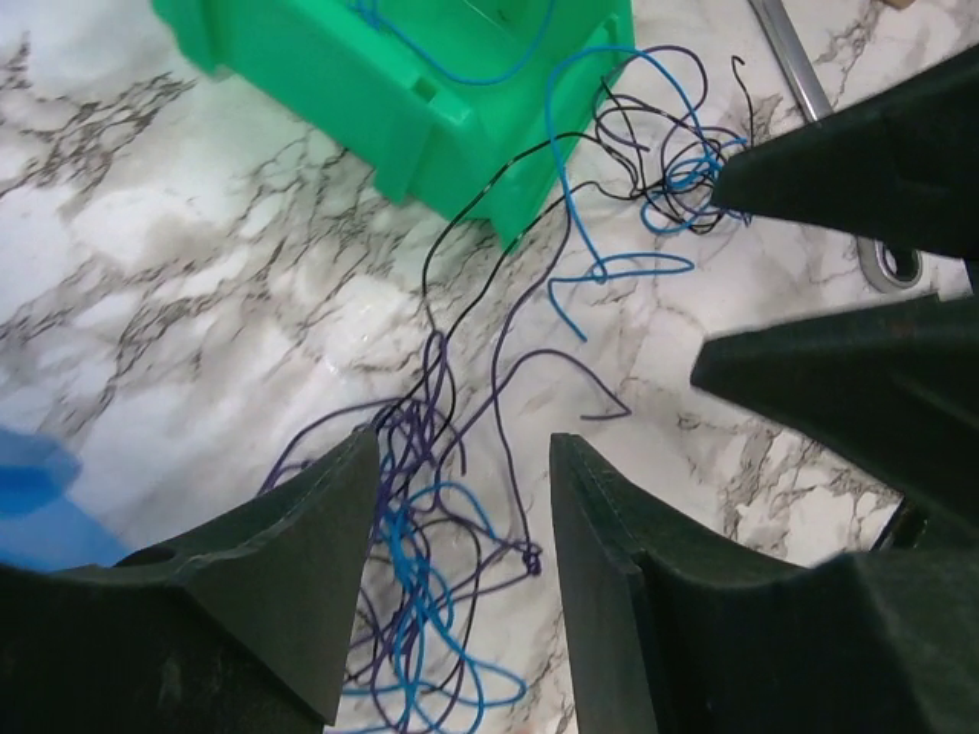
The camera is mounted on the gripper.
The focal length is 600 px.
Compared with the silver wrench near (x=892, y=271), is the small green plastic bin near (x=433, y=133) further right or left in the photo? left
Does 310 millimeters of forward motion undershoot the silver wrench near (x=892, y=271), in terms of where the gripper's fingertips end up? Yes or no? no
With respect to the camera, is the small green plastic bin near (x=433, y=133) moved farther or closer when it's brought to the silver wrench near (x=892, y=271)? farther
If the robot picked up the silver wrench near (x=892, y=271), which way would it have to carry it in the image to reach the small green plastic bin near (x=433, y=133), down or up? up
